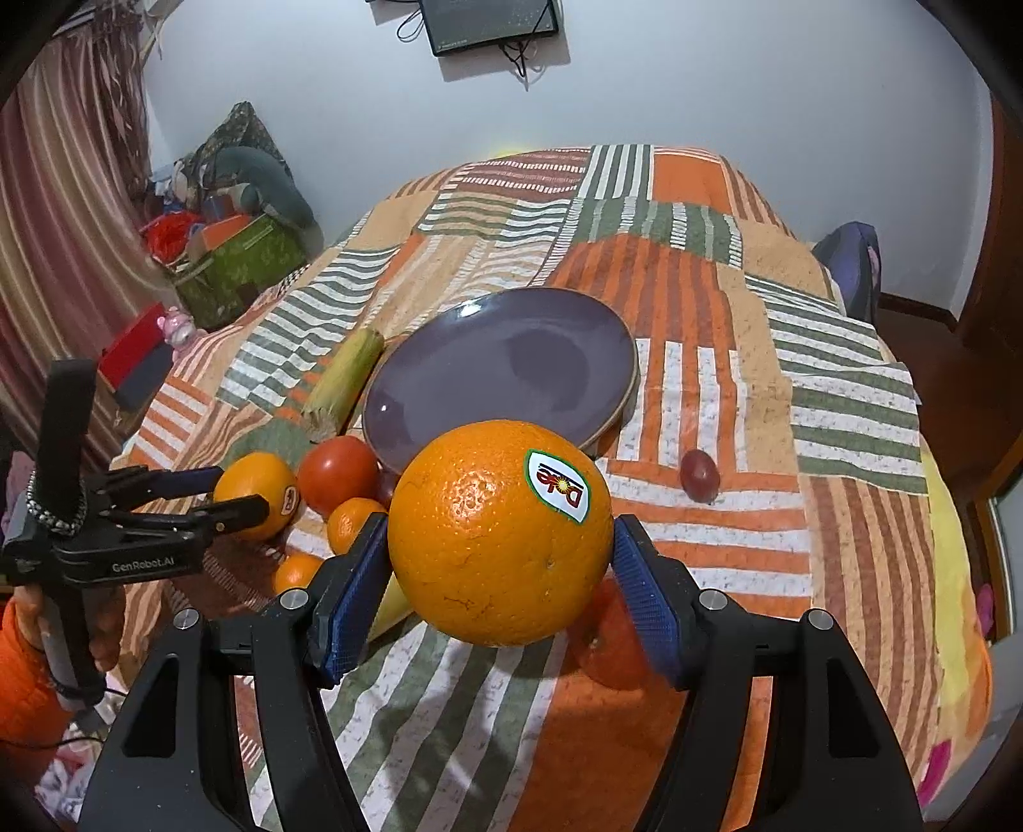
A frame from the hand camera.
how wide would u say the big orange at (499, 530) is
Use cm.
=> around 6 cm
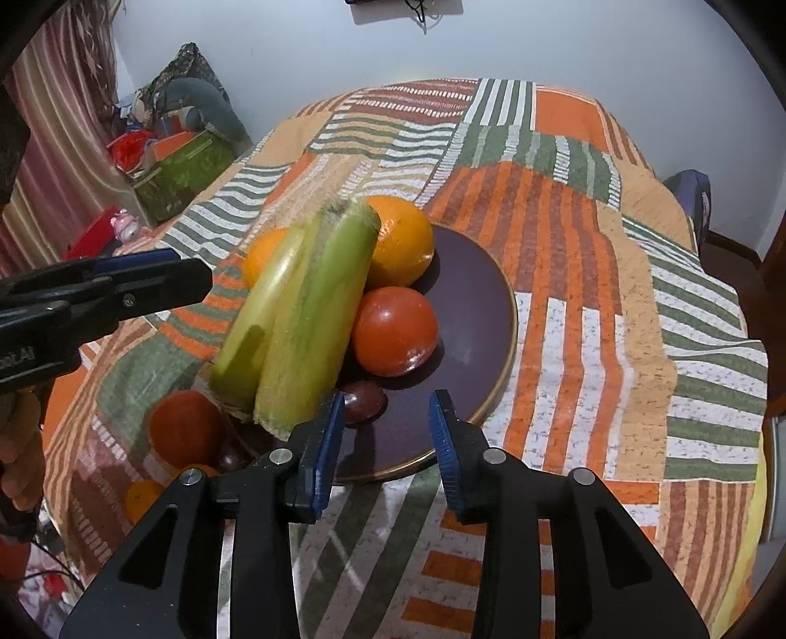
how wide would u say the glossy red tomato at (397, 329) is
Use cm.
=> around 4 cm
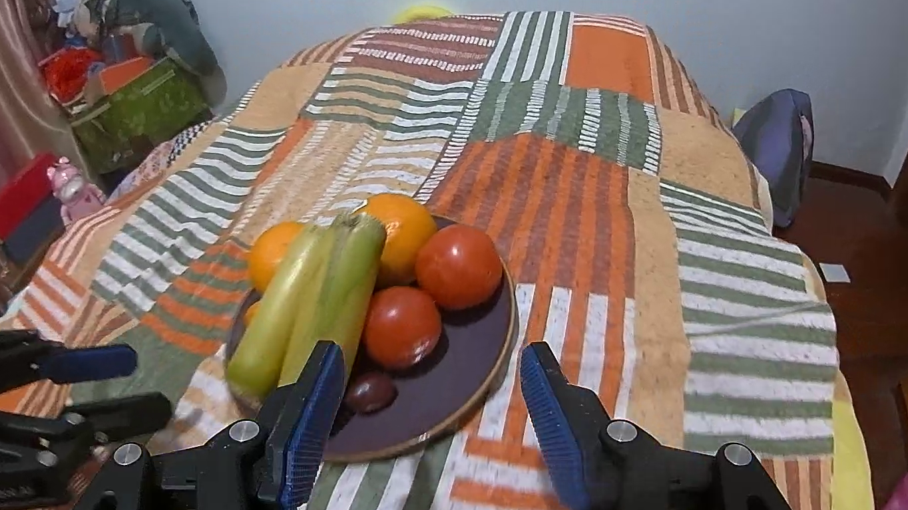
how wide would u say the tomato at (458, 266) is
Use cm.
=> around 5 cm
